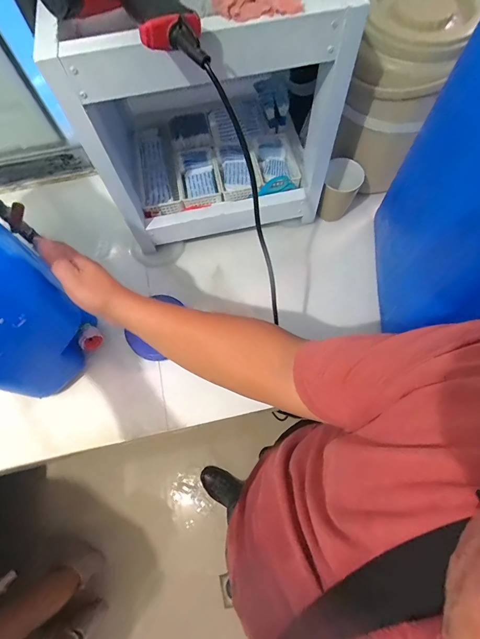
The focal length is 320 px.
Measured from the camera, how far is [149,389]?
58.0 cm

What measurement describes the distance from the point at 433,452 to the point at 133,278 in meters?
0.586

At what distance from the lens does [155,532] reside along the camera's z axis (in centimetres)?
128.4

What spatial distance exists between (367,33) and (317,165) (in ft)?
0.687

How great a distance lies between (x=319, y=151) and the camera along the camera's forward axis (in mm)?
525

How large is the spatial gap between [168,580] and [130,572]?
15.0 cm

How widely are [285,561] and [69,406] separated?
43.4 cm

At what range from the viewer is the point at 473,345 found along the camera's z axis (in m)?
0.225

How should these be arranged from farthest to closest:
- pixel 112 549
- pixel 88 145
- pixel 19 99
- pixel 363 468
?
pixel 112 549, pixel 19 99, pixel 88 145, pixel 363 468

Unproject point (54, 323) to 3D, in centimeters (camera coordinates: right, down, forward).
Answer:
(-27.0, 0.6, 47.0)

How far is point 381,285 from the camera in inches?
22.08

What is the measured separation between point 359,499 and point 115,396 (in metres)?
0.458

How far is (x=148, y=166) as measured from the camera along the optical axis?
0.649m

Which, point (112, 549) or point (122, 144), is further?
point (112, 549)

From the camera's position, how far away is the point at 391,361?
267mm

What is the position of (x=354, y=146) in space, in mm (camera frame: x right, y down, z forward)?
(215, -324, 604)

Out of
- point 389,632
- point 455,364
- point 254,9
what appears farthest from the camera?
point 254,9

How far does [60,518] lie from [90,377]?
98.5 cm

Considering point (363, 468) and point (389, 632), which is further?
point (363, 468)

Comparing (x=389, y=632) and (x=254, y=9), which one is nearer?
(x=389, y=632)

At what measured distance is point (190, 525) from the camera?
4.215 feet

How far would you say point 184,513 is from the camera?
1303mm

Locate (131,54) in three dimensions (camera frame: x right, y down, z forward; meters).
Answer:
(-0.121, -0.296, 0.360)
